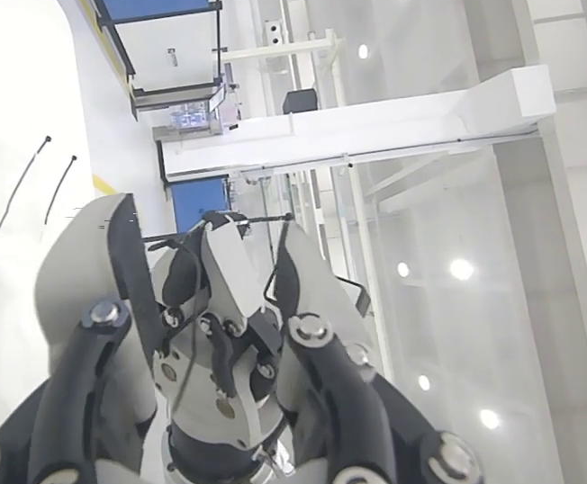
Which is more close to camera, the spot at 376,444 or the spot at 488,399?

Looks like the spot at 376,444.

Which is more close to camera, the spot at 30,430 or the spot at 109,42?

Looks like the spot at 30,430.

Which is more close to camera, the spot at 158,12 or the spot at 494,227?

Looks like the spot at 158,12.

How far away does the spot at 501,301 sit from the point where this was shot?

About 3.88 m.

